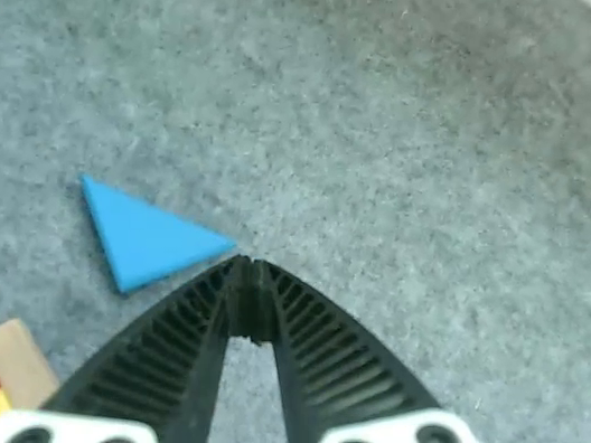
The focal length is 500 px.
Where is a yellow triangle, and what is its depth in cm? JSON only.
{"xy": [5, 404], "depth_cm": 11.8}
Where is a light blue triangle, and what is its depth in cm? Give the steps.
Location: (149, 244)
Edges: (123, 291), (159, 209)
Size in pixels = sqrt((159 - 123)^2 + (291 - 209)^2) = 90 px
Real size ≈ 2.4 cm
Distance = focal length * real size / size in pixels = 500 * 2.4 / 90 = 13.3 cm
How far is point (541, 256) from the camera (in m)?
0.185
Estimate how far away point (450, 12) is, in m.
0.210
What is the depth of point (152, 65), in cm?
16.5
